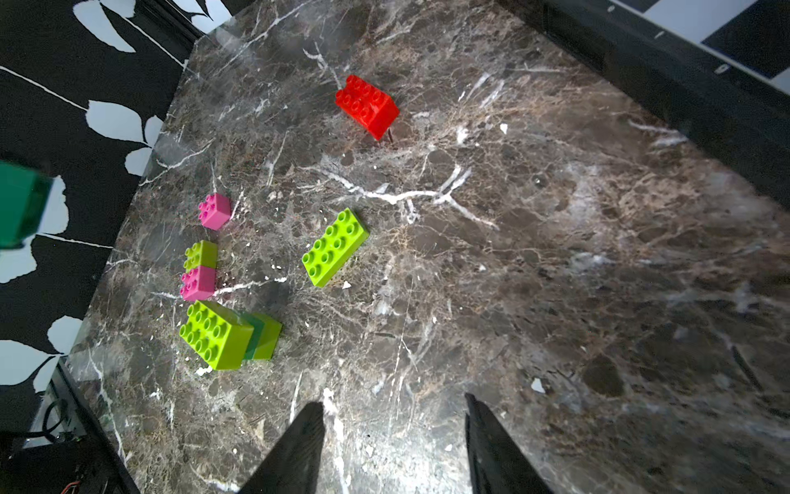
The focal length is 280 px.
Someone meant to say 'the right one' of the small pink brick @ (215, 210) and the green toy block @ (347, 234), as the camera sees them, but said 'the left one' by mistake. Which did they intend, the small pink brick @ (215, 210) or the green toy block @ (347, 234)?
the green toy block
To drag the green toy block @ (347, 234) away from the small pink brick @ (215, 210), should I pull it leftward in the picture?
no
